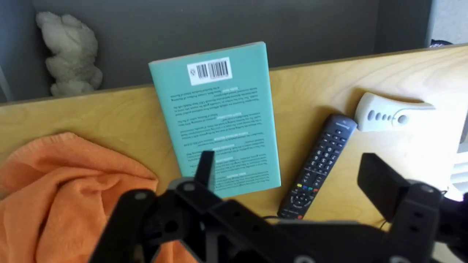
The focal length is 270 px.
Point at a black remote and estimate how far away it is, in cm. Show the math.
Position in the image: (318, 164)
Endpoints: (305, 161), (328, 175)
Apparent span = √((328 − 305)² + (175 − 161)²) = 27 px
Physical span ≈ 4.8 cm
Depth = focal length × physical span ÷ apparent span = 270 × 4.8 ÷ 27 = 48.0 cm
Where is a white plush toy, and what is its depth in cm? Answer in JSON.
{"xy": [73, 54], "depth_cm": 51.1}
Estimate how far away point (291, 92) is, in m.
0.420
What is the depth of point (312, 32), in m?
0.609
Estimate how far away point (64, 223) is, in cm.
36.4
